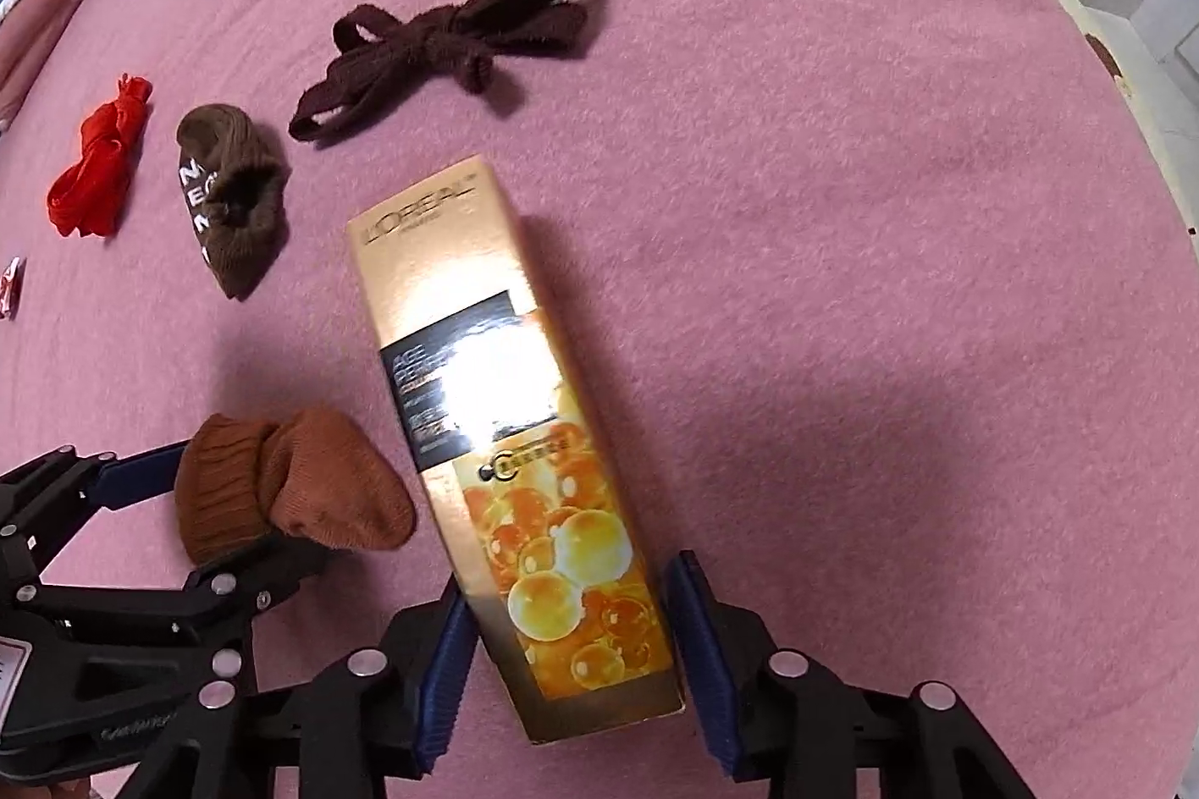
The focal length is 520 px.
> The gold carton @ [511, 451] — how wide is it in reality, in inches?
1.4 inches
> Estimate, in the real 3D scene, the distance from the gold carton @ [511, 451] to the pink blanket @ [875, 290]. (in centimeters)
~9.6 centimeters
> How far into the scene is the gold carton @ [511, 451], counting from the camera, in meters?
Somewhere near 0.099 meters.
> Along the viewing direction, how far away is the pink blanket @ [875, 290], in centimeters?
It's about 11.0 centimeters away.
